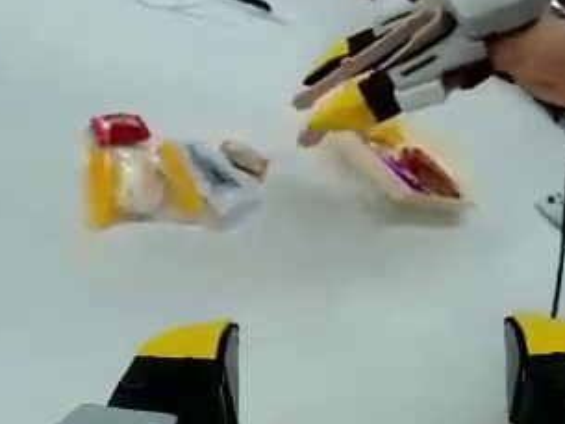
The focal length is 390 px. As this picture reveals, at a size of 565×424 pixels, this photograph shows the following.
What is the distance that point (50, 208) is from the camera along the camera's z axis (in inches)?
8.27

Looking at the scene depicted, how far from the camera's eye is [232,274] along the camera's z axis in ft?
0.811

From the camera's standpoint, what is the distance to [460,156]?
1.843 feet

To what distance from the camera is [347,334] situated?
0.254 m

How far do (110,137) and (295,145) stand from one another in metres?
0.182

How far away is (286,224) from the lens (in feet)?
0.984

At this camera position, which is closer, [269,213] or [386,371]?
[386,371]

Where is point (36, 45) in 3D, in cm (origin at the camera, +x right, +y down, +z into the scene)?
(-23.2, -13.1, 28.1)

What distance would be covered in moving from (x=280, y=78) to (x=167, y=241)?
0.945ft

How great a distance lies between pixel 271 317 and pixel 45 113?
0.700ft

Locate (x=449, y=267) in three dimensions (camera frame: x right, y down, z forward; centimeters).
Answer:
(15.8, 5.8, 35.6)

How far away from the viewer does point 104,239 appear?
0.715 ft

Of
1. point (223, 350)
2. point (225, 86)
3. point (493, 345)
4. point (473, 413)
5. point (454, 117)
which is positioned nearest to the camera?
point (223, 350)

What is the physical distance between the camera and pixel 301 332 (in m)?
0.240

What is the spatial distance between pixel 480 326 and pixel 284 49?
437 mm

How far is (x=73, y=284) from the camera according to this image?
0.190 metres

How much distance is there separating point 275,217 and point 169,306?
0.381 feet

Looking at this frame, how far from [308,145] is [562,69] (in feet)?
0.642

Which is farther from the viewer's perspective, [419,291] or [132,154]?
[419,291]

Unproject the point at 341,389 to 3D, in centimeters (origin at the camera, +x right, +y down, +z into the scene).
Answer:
(3.1, 11.0, 22.2)

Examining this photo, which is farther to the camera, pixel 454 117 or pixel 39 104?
pixel 454 117

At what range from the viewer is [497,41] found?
0.202 meters

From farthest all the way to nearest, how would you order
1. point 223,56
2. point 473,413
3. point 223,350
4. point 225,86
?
1. point 223,56
2. point 225,86
3. point 473,413
4. point 223,350
